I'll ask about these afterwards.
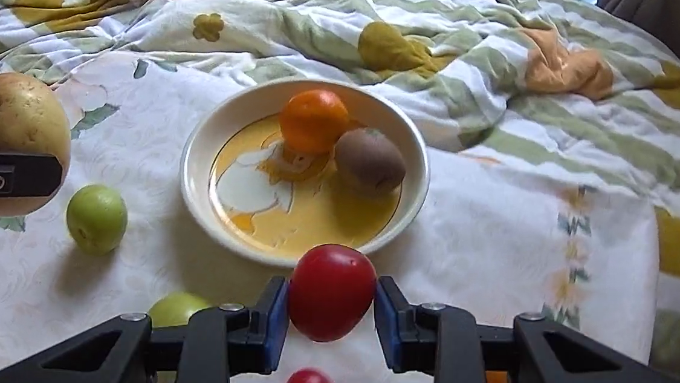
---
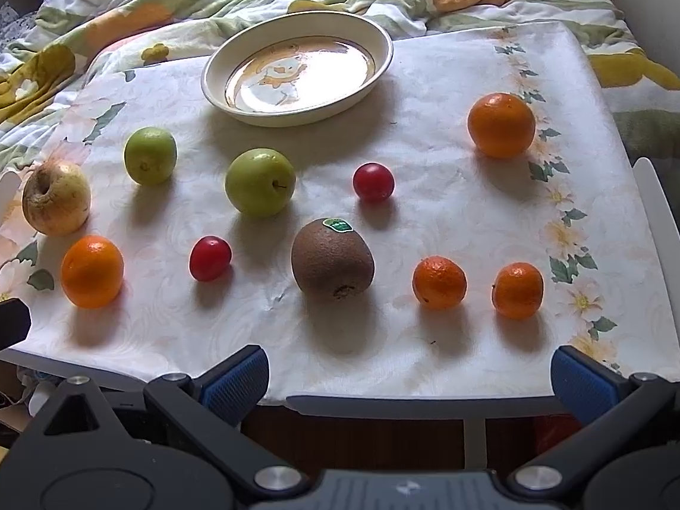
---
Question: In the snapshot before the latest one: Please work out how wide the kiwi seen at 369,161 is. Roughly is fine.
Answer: 59 mm.

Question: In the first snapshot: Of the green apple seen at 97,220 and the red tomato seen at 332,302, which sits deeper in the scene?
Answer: The green apple.

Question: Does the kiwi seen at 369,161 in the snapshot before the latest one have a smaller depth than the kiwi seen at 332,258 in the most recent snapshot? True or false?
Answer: False.

